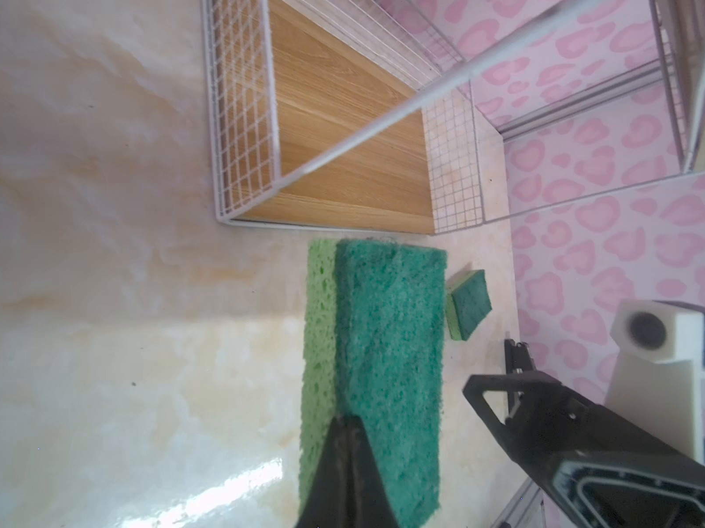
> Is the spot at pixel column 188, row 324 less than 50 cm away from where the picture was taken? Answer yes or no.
yes
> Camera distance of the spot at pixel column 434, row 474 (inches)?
Looks like 4.1 in.
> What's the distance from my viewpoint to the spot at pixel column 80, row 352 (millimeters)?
Somewhere near 152 mm.
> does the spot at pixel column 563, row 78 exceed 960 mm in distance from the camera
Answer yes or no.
no
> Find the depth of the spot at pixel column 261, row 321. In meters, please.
I'd say 0.232 m.
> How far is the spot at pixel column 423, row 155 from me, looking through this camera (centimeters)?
I'd say 41.4 cm.
